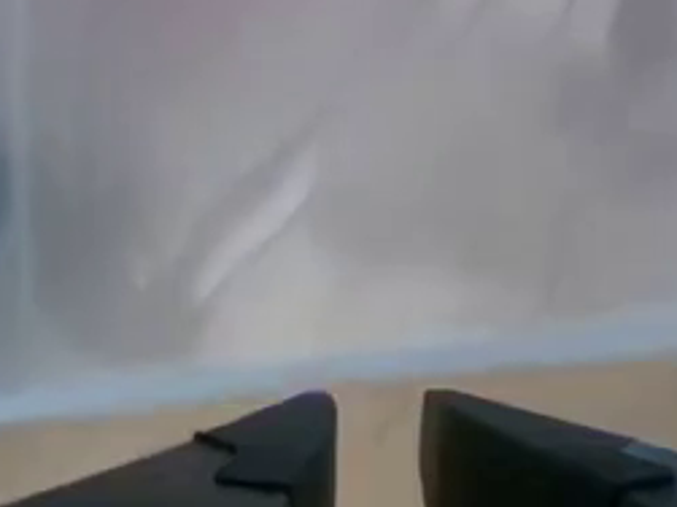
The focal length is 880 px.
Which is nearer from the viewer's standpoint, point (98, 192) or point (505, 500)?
point (505, 500)

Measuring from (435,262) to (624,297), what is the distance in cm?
4.4

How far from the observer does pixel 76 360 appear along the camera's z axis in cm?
23.6

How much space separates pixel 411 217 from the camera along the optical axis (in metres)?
0.219

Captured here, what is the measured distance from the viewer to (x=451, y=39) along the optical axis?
223 mm

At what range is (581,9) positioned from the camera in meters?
0.217

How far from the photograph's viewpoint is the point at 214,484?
0.216 ft

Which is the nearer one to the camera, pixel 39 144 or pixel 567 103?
pixel 567 103

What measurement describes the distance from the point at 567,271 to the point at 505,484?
0.135m

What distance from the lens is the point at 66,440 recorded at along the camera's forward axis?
0.764ft

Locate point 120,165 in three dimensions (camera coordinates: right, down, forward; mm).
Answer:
(-61, -24, 241)

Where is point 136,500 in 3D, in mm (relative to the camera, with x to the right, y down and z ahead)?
(-14, 18, 60)

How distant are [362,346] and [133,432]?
6.6 centimetres

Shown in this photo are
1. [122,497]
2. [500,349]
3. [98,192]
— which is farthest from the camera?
[98,192]

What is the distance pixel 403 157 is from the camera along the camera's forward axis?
0.222 meters

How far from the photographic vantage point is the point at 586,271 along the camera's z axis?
0.680ft

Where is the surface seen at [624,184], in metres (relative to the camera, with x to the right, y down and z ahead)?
(0.066, -0.016, 0.208)

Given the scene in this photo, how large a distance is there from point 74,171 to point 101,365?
5.6cm

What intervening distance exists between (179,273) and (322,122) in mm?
55

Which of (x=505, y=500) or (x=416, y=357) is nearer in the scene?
(x=505, y=500)

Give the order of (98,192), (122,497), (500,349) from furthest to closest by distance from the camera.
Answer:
(98,192), (500,349), (122,497)

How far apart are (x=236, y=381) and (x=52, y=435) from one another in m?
0.056

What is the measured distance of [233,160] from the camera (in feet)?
0.766
